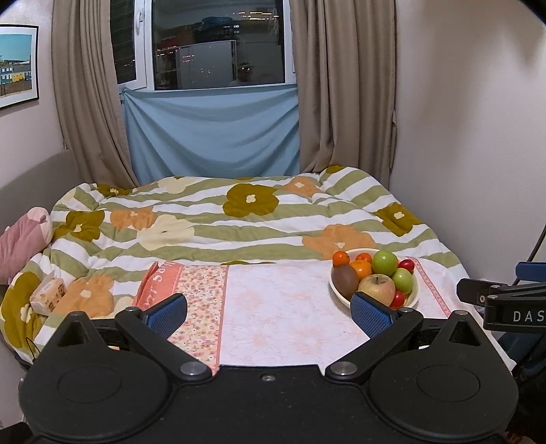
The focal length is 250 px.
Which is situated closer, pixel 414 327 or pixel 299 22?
pixel 414 327

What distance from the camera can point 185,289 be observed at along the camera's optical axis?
51.2 centimetres

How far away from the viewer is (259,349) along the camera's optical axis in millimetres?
395

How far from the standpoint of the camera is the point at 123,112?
1.34 metres

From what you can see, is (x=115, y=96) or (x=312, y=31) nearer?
(x=312, y=31)

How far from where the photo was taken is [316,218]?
3.438ft

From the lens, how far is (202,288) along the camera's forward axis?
51.6cm

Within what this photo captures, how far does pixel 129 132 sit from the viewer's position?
1.42m

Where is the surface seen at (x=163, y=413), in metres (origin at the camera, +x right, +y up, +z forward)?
(-0.023, -0.039, 0.043)

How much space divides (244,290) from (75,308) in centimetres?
60.9

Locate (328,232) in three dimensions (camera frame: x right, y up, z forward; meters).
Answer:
(0.240, 0.019, 1.002)

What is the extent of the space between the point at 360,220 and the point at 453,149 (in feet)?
2.03

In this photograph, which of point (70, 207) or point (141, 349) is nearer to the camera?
point (141, 349)

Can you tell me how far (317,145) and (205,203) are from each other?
736mm

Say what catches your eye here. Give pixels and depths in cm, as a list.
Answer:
- floral tablecloth [283,307]: 47.2 cm

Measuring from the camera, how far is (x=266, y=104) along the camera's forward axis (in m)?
1.48

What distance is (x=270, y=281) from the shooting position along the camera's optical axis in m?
0.53

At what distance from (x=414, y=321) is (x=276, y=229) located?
36.86 inches
